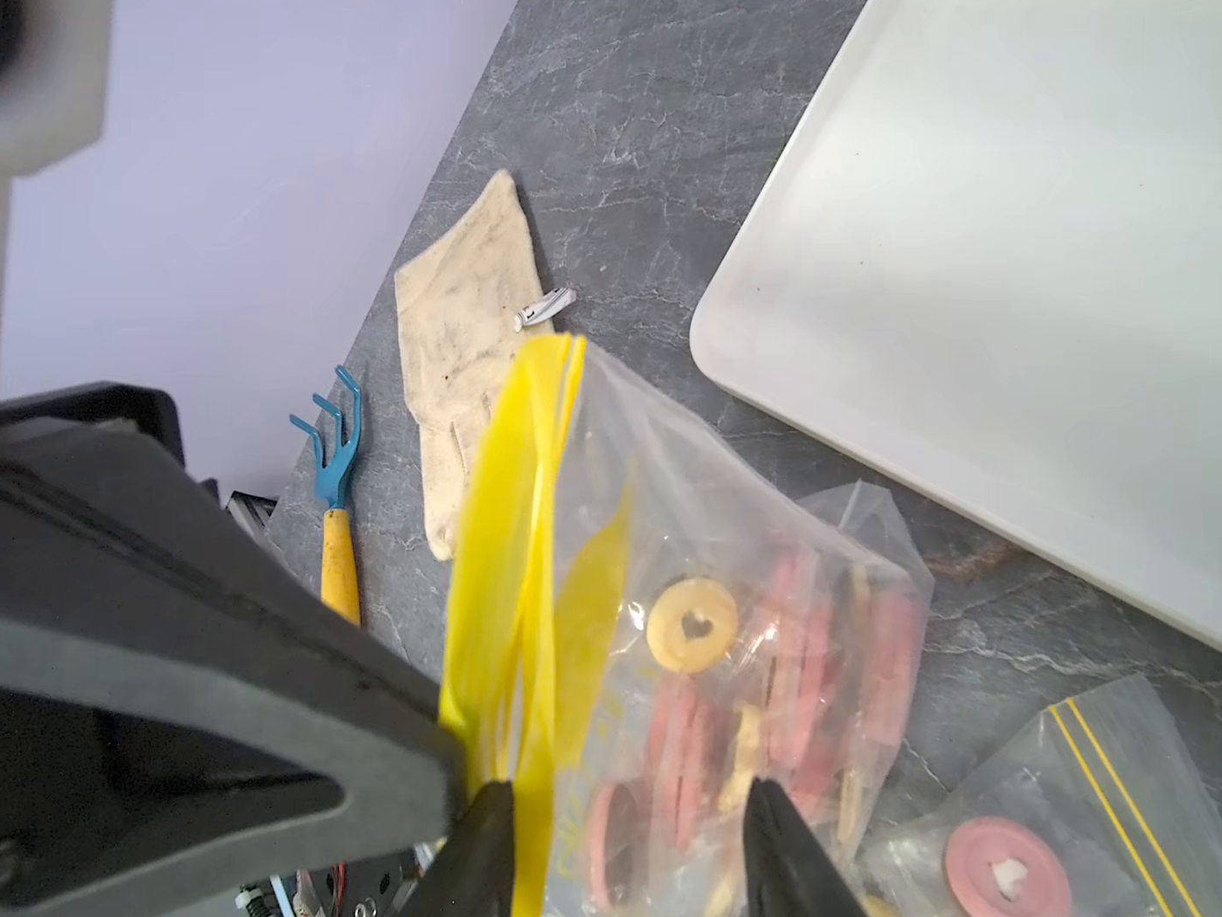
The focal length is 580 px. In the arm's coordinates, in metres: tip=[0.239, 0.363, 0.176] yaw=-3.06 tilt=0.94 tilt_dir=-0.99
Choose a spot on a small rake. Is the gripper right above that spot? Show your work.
Small rake: at (339, 486)
Where the gripper would land: (626, 819)
Offset right in the image ≈ -0.366 m
Offset up in the image ≈ 0.163 m
Image right, in the arm's axes = (cos(yaw), sin(yaw)) = (cos(-3.06), sin(-3.06)) = (-0.997, -0.082)
Image up, in the arm's axes = (-sin(yaw), cos(yaw)) = (0.082, -0.997)
Move = offset right * image right + offset up * image up = -0.366 * (-0.997, -0.082) + 0.163 * (0.082, -0.997) = (0.378, -0.132) m
Target = tip + move = (0.239, 0.363) + (0.378, -0.132) = (0.617, 0.231) m
Length of the move = sqrt(0.378^2 + (-0.132)^2) = 0.400 m
Lined up (within 0.02 m)? 0.400 >= 0.02, so no
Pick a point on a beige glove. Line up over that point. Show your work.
Beige glove: at (462, 345)
Where the gripper would land: (626, 819)
Offset right in the image ≈ -0.234 m
Offset up in the image ≈ 0.237 m
Image right, in the arm's axes = (cos(yaw), sin(yaw)) = (cos(-3.06), sin(-3.06)) = (-0.997, -0.082)
Image up, in the arm's axes = (-sin(yaw), cos(yaw)) = (0.082, -0.997)
Move = offset right * image right + offset up * image up = -0.234 * (-0.997, -0.082) + 0.237 * (0.082, -0.997) = (0.253, -0.217) m
Target = tip + move = (0.239, 0.363) + (0.253, -0.217) = (0.492, 0.146) m
Length of the move = sqrt(0.253^2 + (-0.217)^2) = 0.333 m
Already lined up (within 0.02 m)? 0.333 >= 0.02, so no
